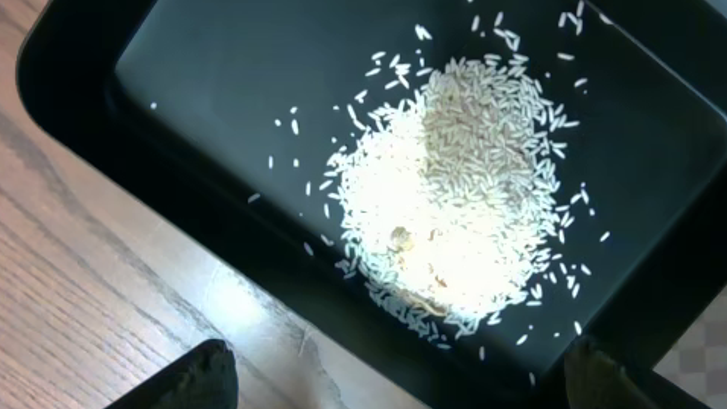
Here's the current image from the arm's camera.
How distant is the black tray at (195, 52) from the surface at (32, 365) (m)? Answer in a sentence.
The vector from the surface at (32, 365) to the black tray at (195, 52) has a length of 0.178 metres.
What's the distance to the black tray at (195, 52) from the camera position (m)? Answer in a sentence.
The range from the camera to the black tray at (195, 52) is 0.224 metres.
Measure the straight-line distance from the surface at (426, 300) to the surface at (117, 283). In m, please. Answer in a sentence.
Measured in 3D, the distance from the surface at (426, 300) to the surface at (117, 283) is 0.150 metres.
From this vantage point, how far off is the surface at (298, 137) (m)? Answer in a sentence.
The surface at (298, 137) is at a depth of 0.226 metres.
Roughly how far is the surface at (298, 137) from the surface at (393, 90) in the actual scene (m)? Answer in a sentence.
As the crow flies, the surface at (298, 137) to the surface at (393, 90) is 0.048 metres.
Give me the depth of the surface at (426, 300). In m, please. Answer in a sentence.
Along the camera's viewing axis, the surface at (426, 300) is 0.232 metres out.
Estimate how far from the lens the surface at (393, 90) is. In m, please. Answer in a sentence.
The camera sees the surface at (393, 90) at a depth of 0.219 metres.
